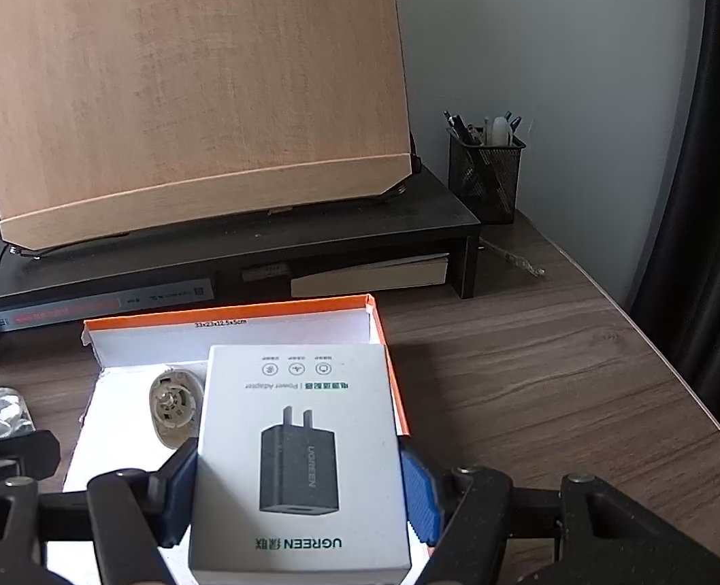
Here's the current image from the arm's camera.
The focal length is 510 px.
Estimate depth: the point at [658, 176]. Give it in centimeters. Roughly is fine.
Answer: 72 cm
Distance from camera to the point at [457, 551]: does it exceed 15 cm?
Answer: no
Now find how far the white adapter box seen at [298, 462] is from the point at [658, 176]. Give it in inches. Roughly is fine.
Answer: 32 in
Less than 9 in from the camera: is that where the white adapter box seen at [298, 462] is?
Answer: yes
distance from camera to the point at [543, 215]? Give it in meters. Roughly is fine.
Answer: 0.70 m
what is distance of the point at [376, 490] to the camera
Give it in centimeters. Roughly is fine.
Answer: 12 cm
